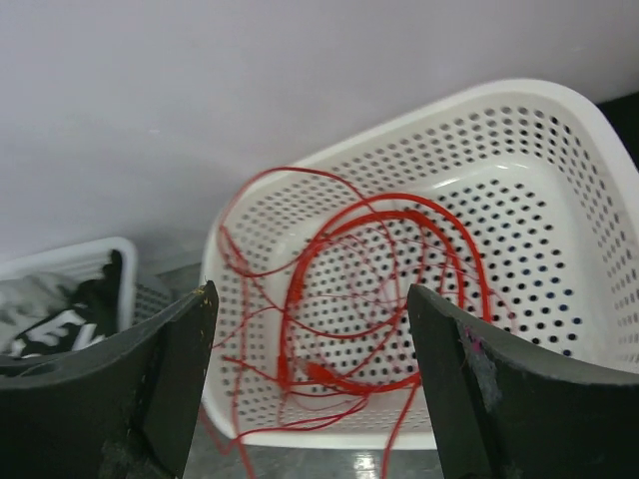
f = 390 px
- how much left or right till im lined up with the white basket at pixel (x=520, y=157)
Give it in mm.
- right by 176 millimetres
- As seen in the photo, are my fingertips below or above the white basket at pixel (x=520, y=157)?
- below
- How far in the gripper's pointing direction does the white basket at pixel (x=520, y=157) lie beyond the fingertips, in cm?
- 18.6 centimetres
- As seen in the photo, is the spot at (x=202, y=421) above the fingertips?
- no
